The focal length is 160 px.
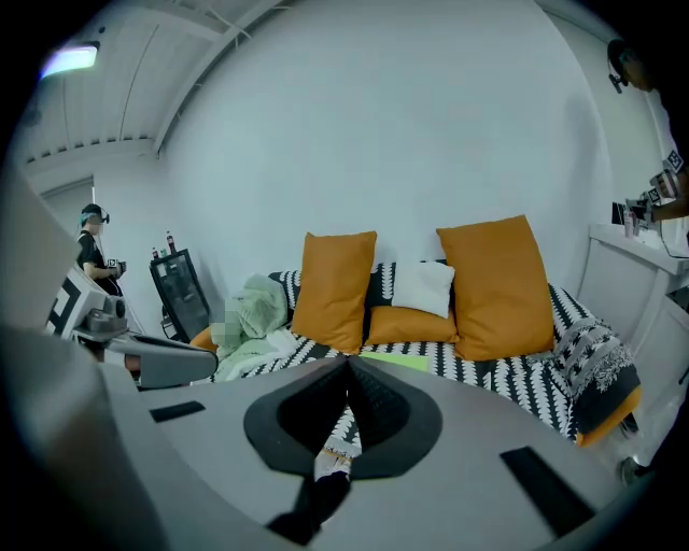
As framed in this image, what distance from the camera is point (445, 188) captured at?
1.850ft

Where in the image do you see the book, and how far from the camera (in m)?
[396, 358], 0.531 m

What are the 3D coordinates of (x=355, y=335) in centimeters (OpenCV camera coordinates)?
(3.4, 23.5, 64.9)

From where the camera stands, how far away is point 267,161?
2.598 feet

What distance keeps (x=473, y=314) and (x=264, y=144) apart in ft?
4.441

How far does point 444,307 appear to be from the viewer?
53.7 cm

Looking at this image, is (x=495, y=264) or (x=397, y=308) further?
(x=397, y=308)

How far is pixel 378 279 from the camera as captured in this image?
750 millimetres

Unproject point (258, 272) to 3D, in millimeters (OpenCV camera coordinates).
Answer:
(-684, -44, 1159)

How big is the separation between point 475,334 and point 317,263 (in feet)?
2.190

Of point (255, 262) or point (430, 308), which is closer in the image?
point (430, 308)

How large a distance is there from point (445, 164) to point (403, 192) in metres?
0.216

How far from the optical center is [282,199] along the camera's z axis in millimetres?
851

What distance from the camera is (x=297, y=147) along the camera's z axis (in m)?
0.705

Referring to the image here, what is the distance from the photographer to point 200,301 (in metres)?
1.219

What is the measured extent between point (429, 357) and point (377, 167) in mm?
805

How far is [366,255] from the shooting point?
25.96 inches

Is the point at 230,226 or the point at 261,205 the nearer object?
the point at 261,205
